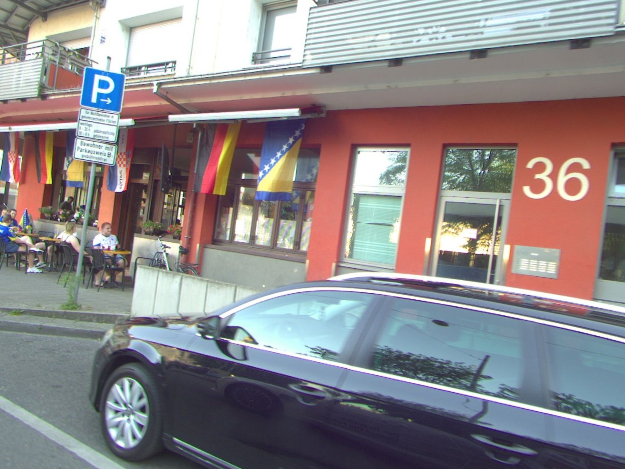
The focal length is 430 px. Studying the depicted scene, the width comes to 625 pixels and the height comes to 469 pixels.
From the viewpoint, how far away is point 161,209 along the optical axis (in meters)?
10.6

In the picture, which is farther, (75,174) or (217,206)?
(75,174)

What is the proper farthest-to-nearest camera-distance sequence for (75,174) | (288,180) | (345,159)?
(75,174), (288,180), (345,159)

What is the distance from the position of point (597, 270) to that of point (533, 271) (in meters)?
0.76

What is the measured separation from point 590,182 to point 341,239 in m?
3.83

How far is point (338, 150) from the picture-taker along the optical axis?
770 centimetres

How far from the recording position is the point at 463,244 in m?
9.20

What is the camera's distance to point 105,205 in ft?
37.1

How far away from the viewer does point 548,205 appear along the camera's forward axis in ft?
19.2

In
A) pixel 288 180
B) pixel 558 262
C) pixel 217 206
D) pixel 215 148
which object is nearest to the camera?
pixel 558 262

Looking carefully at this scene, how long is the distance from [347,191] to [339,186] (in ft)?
0.51

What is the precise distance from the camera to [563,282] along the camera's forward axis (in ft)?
18.6

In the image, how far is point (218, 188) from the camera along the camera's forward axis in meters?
8.73

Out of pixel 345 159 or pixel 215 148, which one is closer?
pixel 345 159

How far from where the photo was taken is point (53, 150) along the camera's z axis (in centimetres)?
1291

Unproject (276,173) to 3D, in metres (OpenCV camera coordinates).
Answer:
(-0.67, -1.07, 7.94)

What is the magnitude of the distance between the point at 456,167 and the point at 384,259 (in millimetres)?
2291

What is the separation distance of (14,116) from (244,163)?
644cm

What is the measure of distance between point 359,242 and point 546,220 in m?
2.99

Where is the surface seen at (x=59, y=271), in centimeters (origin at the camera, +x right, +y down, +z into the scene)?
(-619, 87, 1070)

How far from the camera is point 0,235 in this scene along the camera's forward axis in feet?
31.1

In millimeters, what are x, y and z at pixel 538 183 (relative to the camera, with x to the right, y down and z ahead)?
(3187, -697, 5959)
